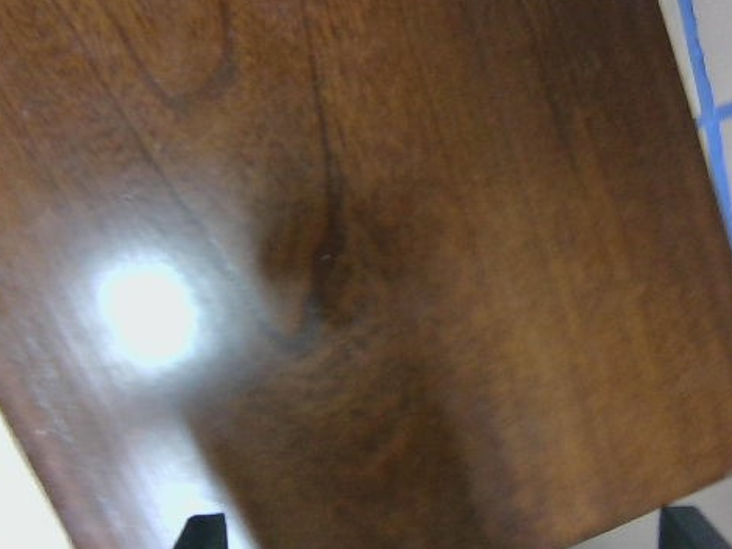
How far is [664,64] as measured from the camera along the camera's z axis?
0.793ft

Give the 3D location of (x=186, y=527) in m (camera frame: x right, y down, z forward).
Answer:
(-0.034, 0.049, 0.140)

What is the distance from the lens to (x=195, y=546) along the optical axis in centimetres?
13.2

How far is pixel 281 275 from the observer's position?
24.0cm

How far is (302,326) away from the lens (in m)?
0.242

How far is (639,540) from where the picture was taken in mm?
513

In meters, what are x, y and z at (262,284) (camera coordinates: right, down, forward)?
(-0.034, 0.003, 0.240)

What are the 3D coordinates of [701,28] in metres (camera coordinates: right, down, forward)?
(0.220, -0.162, 0.469)

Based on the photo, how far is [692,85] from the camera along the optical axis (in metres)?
0.472

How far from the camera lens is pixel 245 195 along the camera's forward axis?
234 millimetres

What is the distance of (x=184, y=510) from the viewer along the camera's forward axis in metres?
0.250

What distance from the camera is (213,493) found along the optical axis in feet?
0.821
